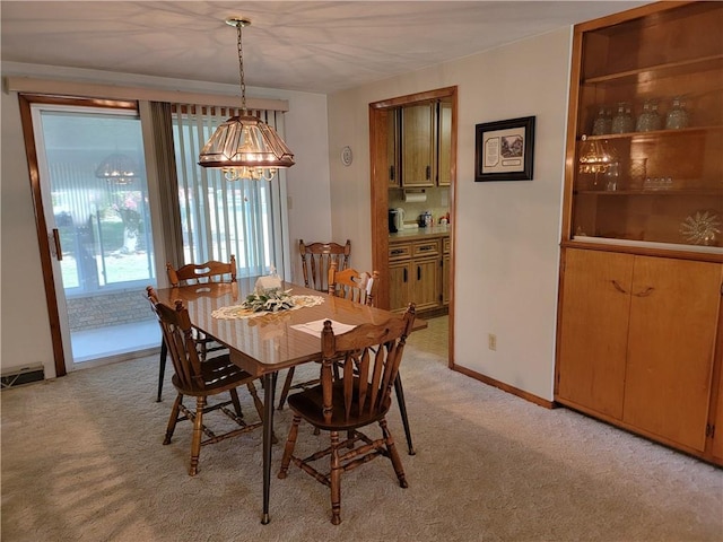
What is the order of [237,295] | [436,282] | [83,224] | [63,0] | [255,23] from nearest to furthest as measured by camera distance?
[63,0], [255,23], [237,295], [83,224], [436,282]

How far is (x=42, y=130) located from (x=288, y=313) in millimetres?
2489

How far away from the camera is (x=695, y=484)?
2.25m

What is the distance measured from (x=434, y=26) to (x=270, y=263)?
264 cm

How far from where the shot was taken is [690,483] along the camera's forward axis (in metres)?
2.26

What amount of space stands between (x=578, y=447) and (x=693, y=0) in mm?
2275

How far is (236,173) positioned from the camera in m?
2.67

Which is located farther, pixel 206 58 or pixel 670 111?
pixel 206 58

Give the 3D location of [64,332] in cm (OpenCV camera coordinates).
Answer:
(-234, 49, 374)

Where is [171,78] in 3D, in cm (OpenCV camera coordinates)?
(-154, -156, 384)

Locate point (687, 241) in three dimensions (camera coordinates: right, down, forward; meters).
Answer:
(1.67, -0.15, 2.44)

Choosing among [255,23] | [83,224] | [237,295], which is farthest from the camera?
[83,224]

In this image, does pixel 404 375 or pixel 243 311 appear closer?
pixel 243 311

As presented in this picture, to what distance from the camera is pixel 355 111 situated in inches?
172

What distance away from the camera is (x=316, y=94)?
15.2ft

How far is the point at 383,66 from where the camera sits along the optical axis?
11.6 feet

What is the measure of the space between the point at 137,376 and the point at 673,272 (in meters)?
3.65

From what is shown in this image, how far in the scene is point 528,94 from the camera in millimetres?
2926

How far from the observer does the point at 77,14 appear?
7.61 feet

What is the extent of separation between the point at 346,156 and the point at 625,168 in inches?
99.5

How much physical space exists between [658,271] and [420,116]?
306cm

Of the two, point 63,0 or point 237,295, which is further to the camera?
point 237,295

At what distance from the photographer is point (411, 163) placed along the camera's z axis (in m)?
4.91
